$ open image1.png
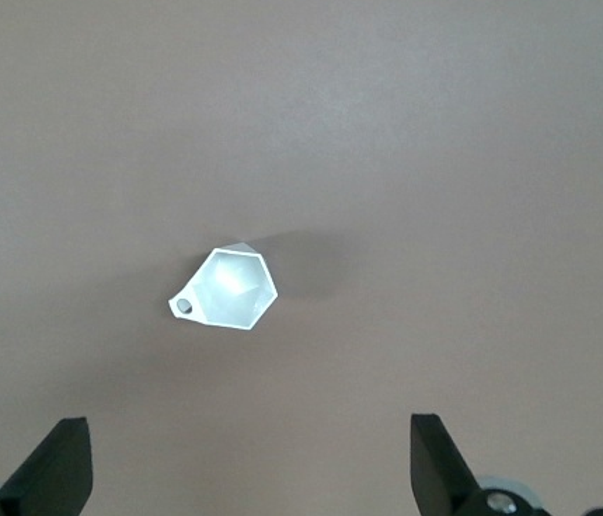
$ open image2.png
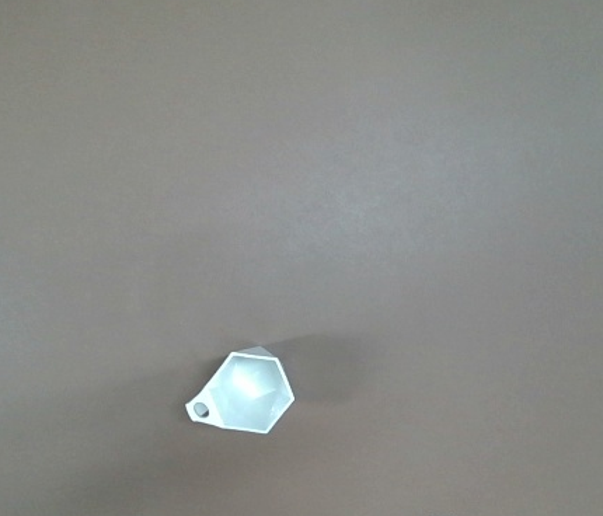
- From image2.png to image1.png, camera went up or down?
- Down.
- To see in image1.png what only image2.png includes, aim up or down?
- Up.
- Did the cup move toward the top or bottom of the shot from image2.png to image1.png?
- Top.
